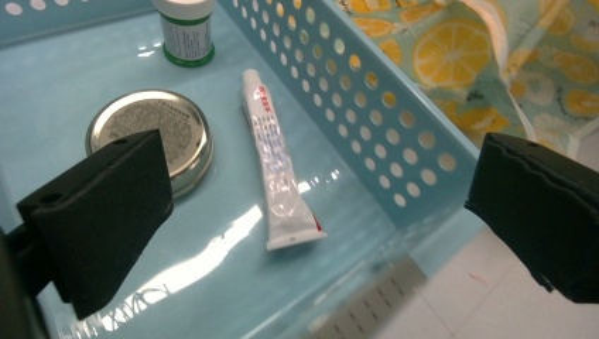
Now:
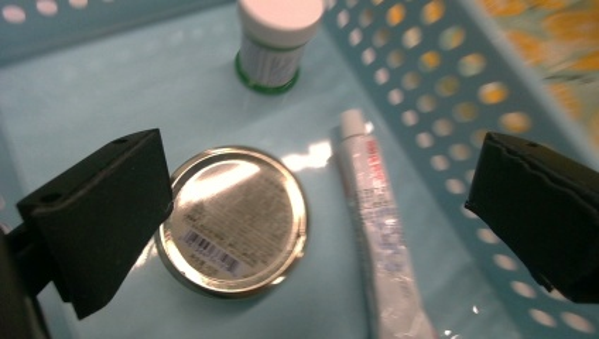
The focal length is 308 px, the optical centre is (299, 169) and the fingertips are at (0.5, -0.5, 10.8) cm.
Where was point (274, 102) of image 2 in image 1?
[195, 72]
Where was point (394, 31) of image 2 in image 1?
[271, 7]
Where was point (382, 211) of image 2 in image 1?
[270, 132]
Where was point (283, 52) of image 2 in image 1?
[189, 26]
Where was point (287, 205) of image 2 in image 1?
[191, 126]
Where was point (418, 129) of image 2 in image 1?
[301, 77]
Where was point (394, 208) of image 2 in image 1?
[279, 129]
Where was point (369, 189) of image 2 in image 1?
[260, 119]
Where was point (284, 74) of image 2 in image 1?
[197, 47]
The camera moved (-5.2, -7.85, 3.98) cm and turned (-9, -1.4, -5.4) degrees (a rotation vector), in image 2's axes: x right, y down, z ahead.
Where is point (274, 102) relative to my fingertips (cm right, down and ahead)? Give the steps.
Same point in image 1: (195, 72)
Lens distortion: small
Corrected for the turn = (195, 72) rotated by (9, 1.4, 5.4) degrees = (209, 7)
Disparity in y = 7 − 102 = -95 px
Pixels from centre = 7 − 169 = -162 px
Depth = (focal length × move down − pixels from centre × move ahead) ÷ disparity = (308 × (-7.85) − (-162) × 3.98) ÷ (-95) = (-2417.8 − (-644.76)) ÷ (-95) = -1773.04 ÷ (-95) = 18.7 cm
Right of the camera = (x − centre x) × depth ÷ focal length = (274 − 299) × 18.7 ÷ 308 = -1.5 cm
Down from the camera = (y − centre y) × depth ÷ focal length = (102 − 169) × 18.7 ÷ 308 = -4.1 cm
From the fingertips = (right, down, depth) − fingertips = (-1.5, -4.1, 18.7) − (0.5, -0.5, 10.8) = (-2.0, -3.6, 7.9) cm
Is that point where the fingertips would close? no
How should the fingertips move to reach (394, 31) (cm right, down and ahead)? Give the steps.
Same point in image 1: (271, 7)
Lens distortion: small
Corrected for the turn = (271, 7) rotated by (9, 1.4, 5.4) degrees = (295, -62)
Disparity in x = 295 − 394 = -99 px
Pixels from centre = 295 − 299 = -4 px
Depth = (focal length × move right − pixels from centre × move ahead) ÷ disparity = (308 × (-5.2) − (-4) × 3.98) ÷ (-99) = (-1601.6 − (-15.92)) ÷ (-99) = -1585.68 ÷ (-99) = 16.0 cm
Right of the camera = (x − centre x) × depth ÷ focal length = (394 − 299) × 16.0 ÷ 308 = 4.9 cm
Down from the camera = (y − centre y) × depth ÷ focal length = (31 − 169) × 16.0 ÷ 308 = -7.2 cm
From the fingertips = (right, down, depth) − fingertips = (4.9, -7.2, 16.0) − (0.5, -0.5, 10.8) = (4.4, -6.7, 5.2) cm
Is that point where the fingertips would close? no
